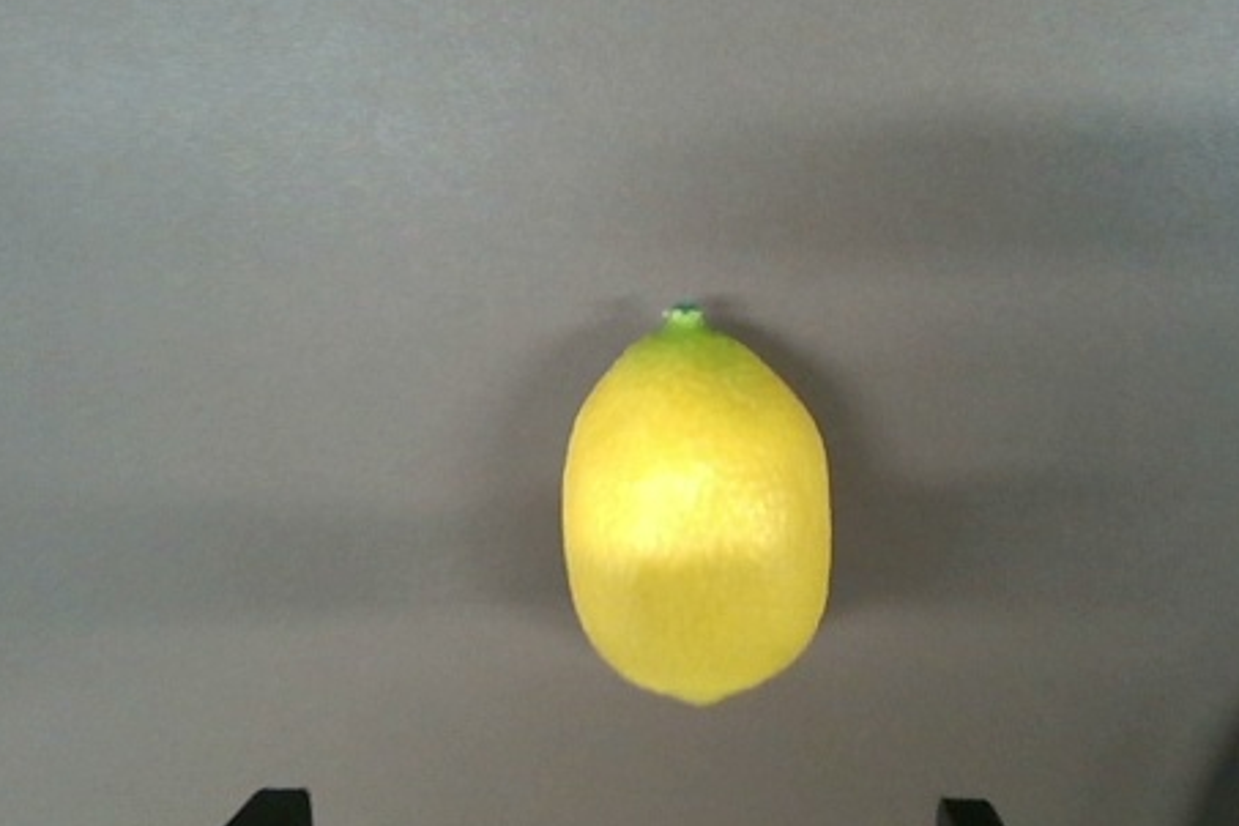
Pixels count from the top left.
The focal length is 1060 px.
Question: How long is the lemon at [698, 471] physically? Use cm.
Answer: 9.0cm.

